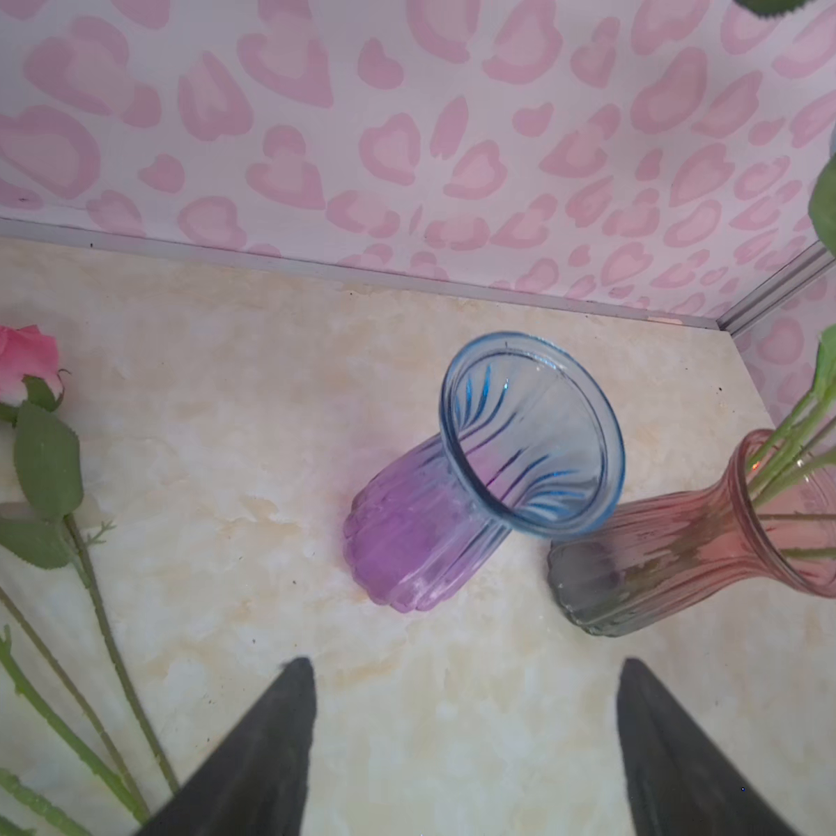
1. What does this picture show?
A gripper's dark fingers reach over a cream, marble-patterned surface with two tinted glass vases, one empty and one holding green stems, and a pink flower and more stems lying to the left, in front of a pink heart-patterned wall.
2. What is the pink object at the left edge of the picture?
It is a pink flower that looks like a rose.
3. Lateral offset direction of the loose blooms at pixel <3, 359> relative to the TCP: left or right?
left
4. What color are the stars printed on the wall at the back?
The wall is printed with pink heart-like shapes, not stars.
